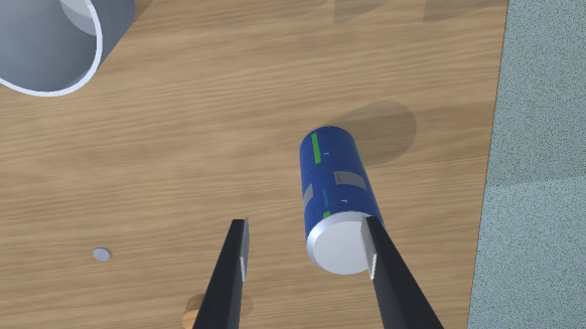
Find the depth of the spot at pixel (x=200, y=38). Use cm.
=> 31.4 cm
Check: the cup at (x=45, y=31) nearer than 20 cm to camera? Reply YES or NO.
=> NO
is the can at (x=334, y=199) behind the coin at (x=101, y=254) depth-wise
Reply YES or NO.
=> NO
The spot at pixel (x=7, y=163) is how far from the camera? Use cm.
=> 36.7 cm
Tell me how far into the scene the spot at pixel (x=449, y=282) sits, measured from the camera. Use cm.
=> 45.9 cm
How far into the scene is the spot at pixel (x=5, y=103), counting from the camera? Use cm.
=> 33.7 cm
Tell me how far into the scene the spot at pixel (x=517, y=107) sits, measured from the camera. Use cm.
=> 123.4 cm
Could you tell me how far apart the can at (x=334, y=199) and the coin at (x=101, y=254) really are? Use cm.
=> 29.7 cm
